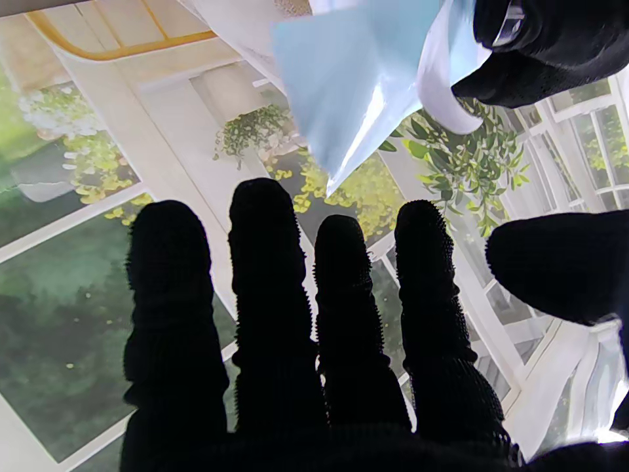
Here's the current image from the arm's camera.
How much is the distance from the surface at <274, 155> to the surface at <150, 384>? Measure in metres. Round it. I'd say 0.42 metres.
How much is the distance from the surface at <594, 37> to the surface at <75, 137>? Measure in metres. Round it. I'd say 0.45 metres.
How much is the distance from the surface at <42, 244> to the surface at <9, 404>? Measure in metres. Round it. I'd say 0.15 metres.
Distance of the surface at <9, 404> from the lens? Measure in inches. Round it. Roughly 14 inches from the viewpoint.
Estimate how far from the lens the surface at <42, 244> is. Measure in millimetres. The camera is 381 millimetres from the surface at <42, 244>.
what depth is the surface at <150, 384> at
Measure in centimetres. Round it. The depth is 9 centimetres.
